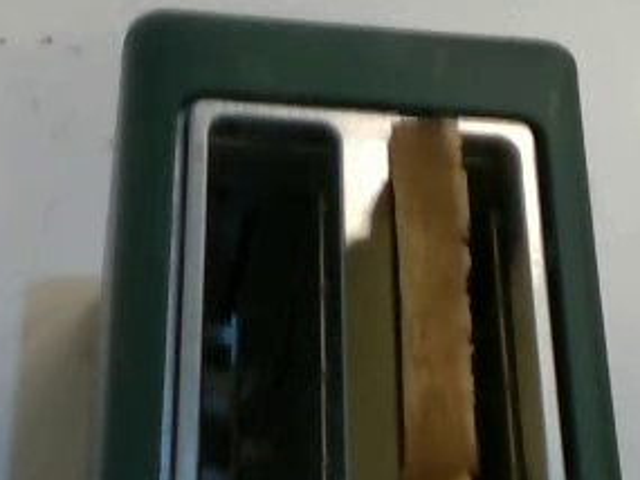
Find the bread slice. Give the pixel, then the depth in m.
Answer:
(441, 355), 0.276 m

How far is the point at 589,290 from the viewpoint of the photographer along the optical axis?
0.35m

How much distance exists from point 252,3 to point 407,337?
1.053 feet

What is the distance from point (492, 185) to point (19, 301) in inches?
7.92

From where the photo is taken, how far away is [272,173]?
0.38m

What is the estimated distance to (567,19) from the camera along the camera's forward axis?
0.60 metres

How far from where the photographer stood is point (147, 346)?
322 millimetres

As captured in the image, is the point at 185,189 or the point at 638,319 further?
the point at 638,319

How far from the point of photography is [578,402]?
32.9cm

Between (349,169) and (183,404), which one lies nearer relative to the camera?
(183,404)

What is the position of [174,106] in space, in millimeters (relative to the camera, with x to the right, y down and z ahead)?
(-38, -35, 355)

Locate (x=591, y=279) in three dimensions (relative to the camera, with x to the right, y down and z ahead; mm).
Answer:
(69, 10, 352)

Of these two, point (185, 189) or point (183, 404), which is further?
point (185, 189)

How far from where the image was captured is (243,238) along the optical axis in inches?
15.97

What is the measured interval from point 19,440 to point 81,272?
2.78 inches

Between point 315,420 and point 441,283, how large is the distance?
0.260ft

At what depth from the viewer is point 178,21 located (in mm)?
367

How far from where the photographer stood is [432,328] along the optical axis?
27.8cm
